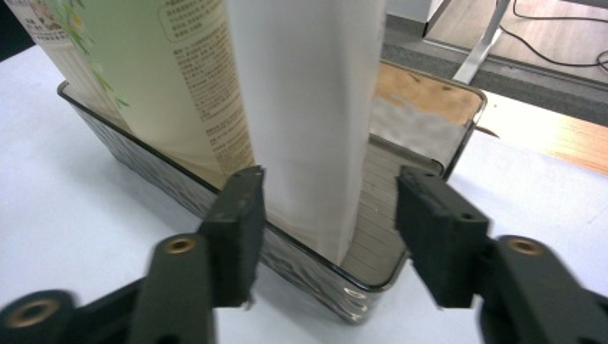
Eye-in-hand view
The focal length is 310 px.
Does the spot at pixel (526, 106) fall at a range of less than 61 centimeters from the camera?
yes

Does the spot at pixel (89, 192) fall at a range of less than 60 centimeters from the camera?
yes

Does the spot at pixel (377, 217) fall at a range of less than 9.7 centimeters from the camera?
no

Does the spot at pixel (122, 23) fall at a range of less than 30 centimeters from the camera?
yes

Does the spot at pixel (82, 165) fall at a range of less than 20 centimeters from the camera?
no

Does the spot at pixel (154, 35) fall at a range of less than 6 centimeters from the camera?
no

